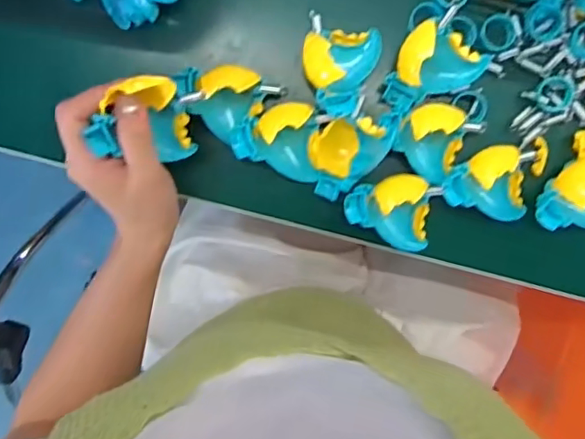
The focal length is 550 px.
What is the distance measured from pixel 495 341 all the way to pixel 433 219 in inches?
10.18

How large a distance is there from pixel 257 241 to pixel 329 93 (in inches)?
9.18

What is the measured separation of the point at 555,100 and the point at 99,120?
33.0cm

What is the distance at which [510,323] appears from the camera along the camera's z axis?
624 mm

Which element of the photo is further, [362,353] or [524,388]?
[524,388]

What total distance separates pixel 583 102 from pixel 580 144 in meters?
0.035

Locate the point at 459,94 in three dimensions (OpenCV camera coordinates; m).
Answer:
(0.128, -0.095, 0.416)

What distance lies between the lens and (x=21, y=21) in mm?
522

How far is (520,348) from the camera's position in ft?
2.445

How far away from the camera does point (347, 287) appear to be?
62.0 cm

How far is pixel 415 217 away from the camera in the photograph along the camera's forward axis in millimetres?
421

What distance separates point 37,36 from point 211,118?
0.786 ft

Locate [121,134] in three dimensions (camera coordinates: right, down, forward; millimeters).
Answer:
(-110, -55, 366)

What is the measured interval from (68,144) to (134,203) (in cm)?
5.4

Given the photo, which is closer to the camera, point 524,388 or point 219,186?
point 219,186

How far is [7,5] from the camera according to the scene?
50.6 cm

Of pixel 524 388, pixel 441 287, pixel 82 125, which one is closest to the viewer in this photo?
pixel 82 125

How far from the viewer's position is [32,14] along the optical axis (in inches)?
20.50

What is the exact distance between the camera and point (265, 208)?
19.07 inches

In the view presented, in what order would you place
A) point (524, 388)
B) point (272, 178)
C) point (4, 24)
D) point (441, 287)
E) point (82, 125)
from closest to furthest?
point (82, 125) → point (272, 178) → point (4, 24) → point (441, 287) → point (524, 388)

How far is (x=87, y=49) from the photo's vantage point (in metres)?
0.567

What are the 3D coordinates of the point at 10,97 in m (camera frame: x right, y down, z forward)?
(-0.270, -0.117, 0.551)

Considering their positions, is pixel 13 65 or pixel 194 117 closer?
pixel 194 117
